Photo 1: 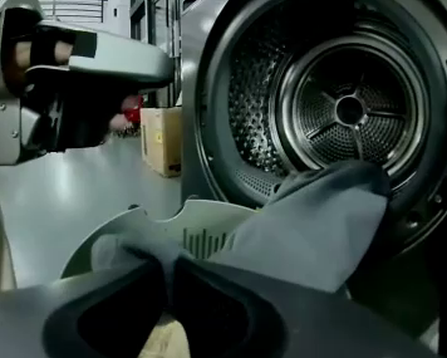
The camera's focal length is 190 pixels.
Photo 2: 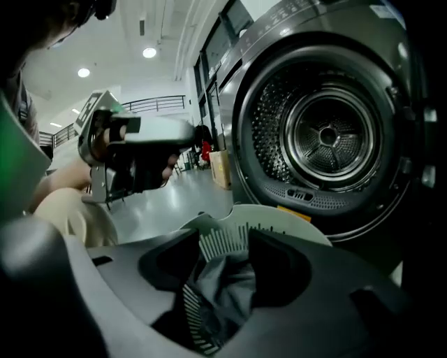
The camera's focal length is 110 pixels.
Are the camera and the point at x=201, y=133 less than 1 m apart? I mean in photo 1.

yes

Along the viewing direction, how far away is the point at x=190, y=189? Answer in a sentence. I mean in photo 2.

The point at x=190, y=189 sits about 1.578 m away.

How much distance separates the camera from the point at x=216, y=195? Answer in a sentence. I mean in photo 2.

That's 1.187 m.

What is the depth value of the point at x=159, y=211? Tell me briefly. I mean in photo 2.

Around 0.984 m.

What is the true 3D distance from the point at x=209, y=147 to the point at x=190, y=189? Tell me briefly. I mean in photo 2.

Roughly 1.812 m in a straight line.

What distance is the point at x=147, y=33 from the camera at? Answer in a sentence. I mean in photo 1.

The depth is 2.480 m.

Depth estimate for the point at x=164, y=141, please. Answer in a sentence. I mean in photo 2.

The camera is 0.098 m from the point at x=164, y=141.

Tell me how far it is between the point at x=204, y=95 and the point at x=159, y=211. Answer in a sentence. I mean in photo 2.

I'd say 3.785 m.

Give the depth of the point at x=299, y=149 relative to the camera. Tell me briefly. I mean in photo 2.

Depth: 0.578 m.

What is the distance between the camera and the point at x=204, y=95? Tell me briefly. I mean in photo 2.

Looks like 3.064 m.

